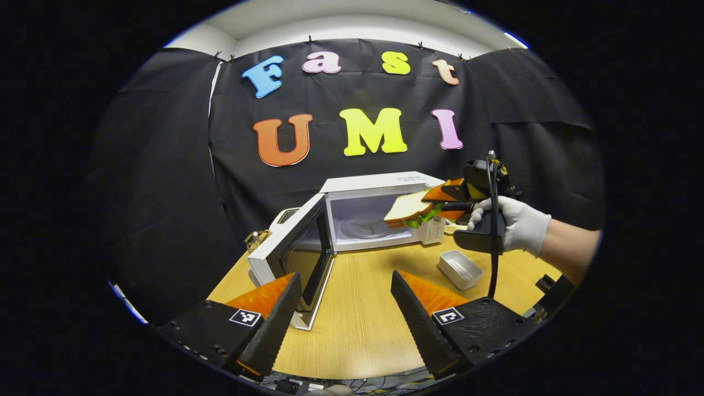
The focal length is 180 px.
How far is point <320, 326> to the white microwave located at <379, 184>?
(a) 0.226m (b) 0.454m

(b)

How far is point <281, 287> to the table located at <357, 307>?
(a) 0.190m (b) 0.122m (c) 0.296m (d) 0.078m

(c)

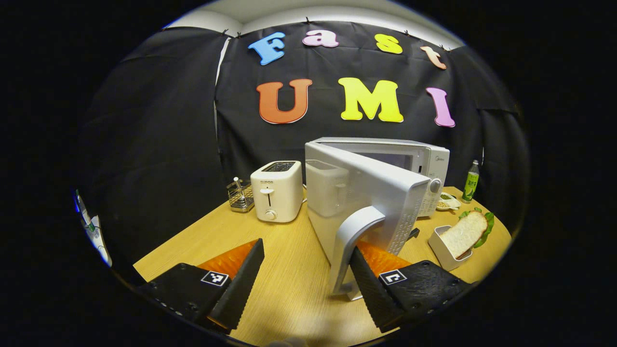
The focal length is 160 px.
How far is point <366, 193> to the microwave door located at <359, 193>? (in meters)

0.013m

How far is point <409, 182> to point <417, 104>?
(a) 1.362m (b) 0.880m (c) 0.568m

(b)

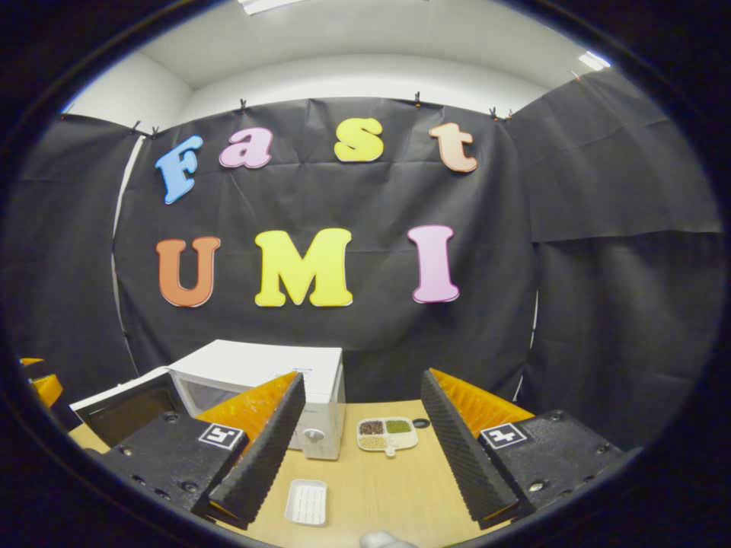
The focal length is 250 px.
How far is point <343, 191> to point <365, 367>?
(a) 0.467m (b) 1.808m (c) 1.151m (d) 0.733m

(d)

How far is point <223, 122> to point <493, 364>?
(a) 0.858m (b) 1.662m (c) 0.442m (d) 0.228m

(b)

